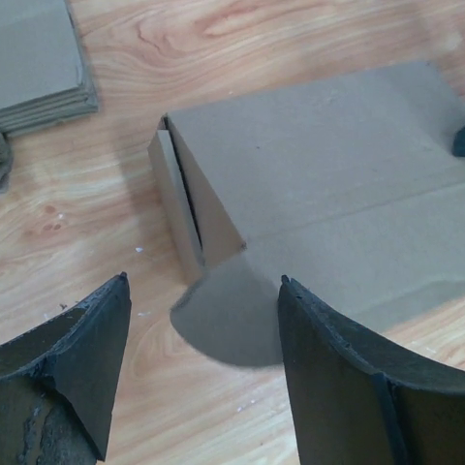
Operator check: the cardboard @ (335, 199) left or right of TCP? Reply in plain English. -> My answer: right.
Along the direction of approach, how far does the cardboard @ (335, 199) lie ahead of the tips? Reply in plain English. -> Roughly 2.1 inches ahead of the tips.
